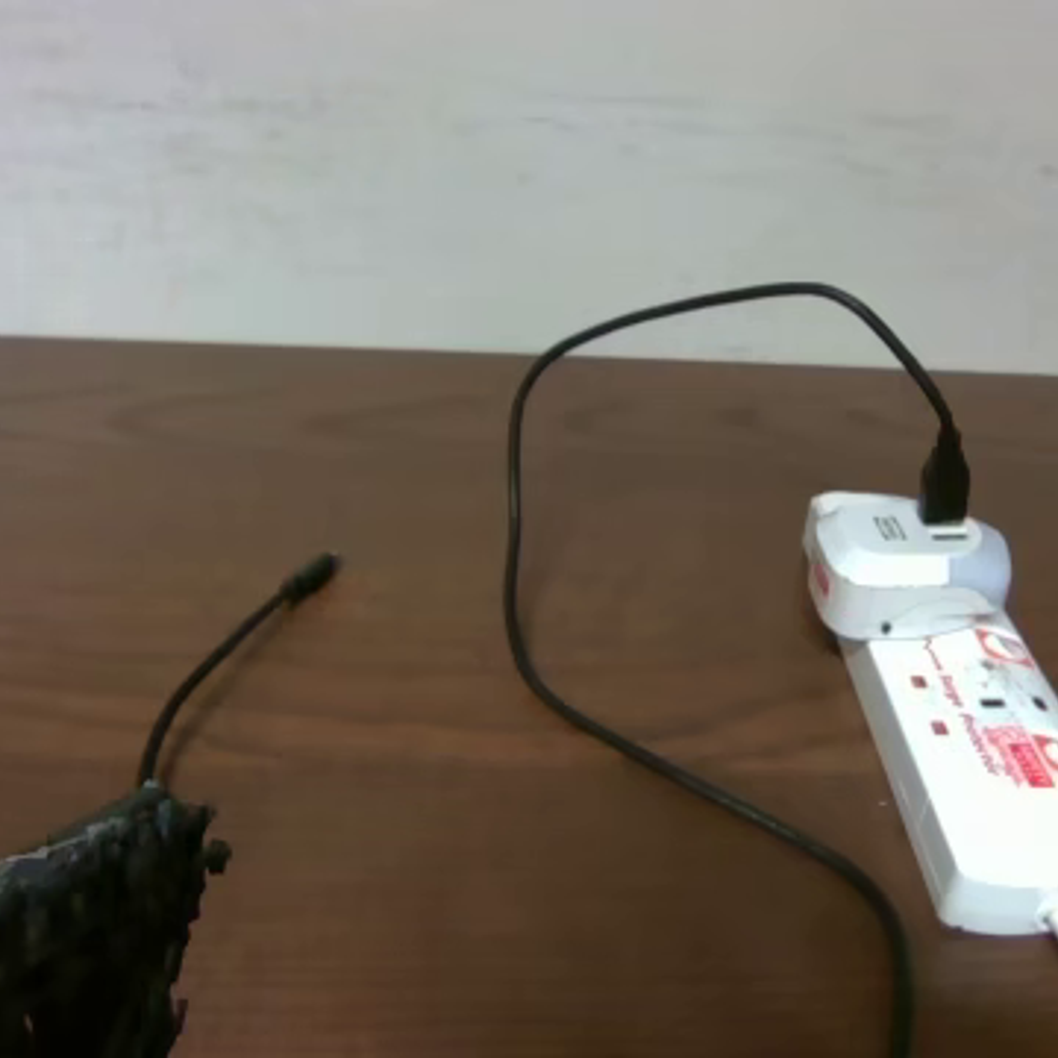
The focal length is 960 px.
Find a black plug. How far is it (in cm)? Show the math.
Location: (947, 474)
Endpoints: (944, 427), (944, 521)
Apparent span = 521 - 427 = 94 px
Physical span ≈ 3.5 cm
Distance from the camera = focal length · physical span / apparent span = 960 · 3.5 / 94 = 35.7 cm
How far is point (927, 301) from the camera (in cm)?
59.9
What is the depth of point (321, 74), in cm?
51.6
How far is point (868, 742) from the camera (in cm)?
33.5
